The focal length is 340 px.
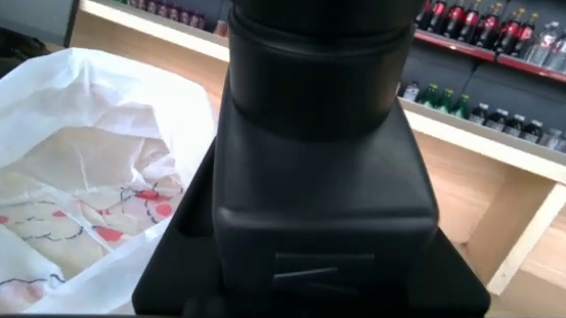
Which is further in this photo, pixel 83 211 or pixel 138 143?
pixel 138 143

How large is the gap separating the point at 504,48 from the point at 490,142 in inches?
69.05

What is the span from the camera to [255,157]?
6.3 cm

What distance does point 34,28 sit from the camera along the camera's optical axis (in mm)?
484

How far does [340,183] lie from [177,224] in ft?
0.132

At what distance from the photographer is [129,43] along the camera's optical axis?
23.01 inches

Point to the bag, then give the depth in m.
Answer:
(63,191), 0.346 m

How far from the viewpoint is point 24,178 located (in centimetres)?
33.2

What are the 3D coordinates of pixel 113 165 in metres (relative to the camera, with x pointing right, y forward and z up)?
(-0.215, 0.406, -0.008)

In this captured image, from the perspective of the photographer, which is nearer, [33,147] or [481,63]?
[33,147]

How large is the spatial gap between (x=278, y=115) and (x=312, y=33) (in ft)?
0.054

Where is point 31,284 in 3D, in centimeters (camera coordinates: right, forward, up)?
(-18.5, 23.4, -9.3)

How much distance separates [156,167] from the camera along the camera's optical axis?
426mm

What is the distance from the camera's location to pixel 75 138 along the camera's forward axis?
399mm

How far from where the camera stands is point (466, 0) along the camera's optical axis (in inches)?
70.72

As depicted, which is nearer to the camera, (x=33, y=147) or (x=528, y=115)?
(x=33, y=147)

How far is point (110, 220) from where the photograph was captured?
0.328 metres

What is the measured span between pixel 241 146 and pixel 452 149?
1.611 ft
